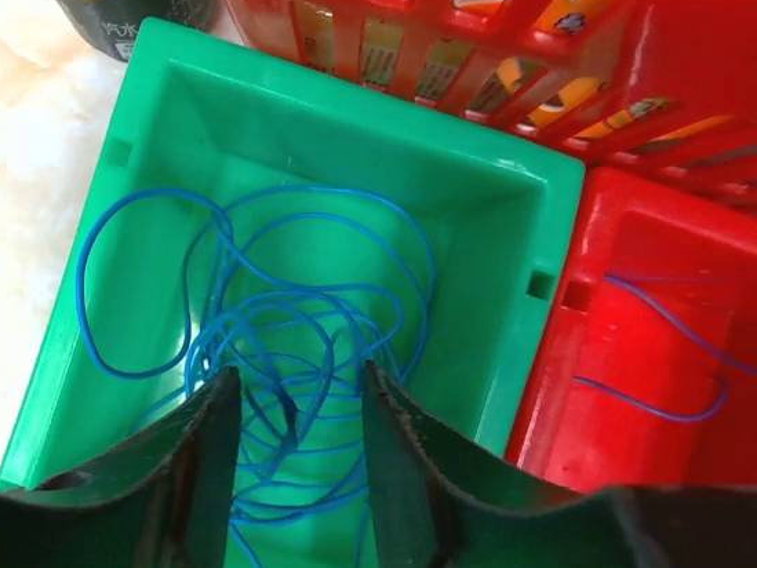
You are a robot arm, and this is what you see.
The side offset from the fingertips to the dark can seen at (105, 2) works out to 6.0 centimeters to the left.
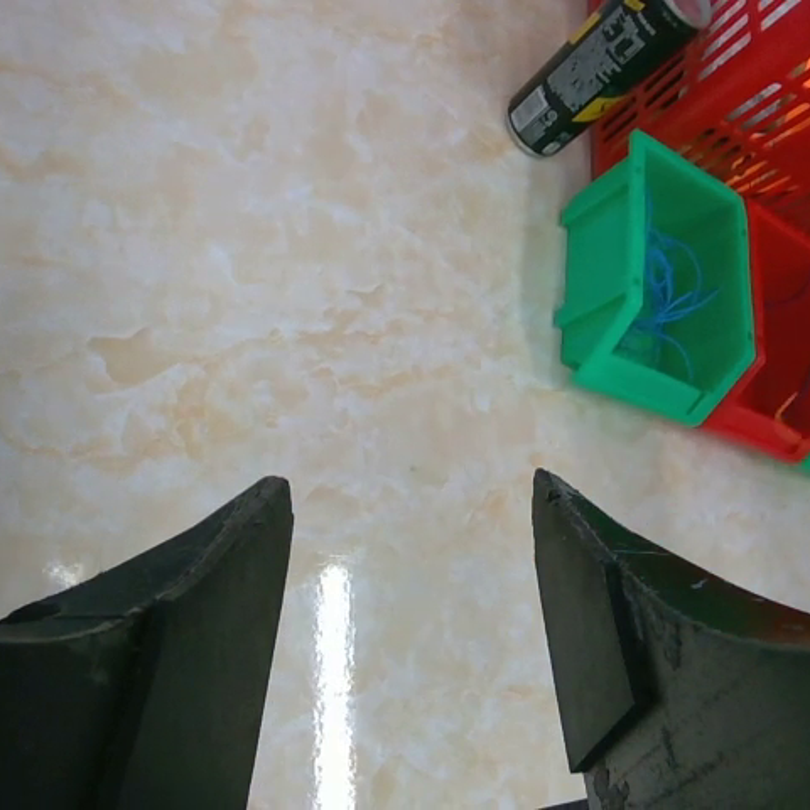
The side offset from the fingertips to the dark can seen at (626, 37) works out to 13.7 centimeters to the right.
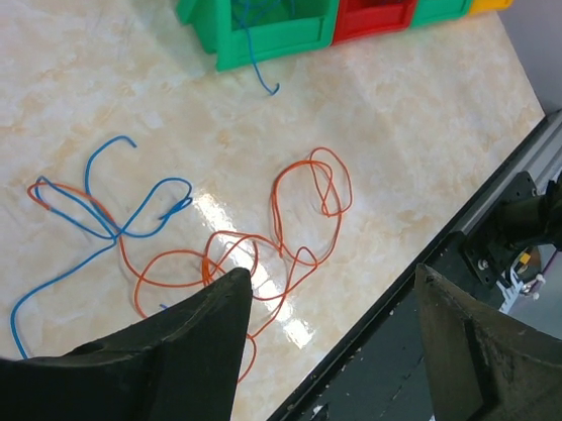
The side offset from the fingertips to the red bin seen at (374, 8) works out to 4.1 centimeters to the right.
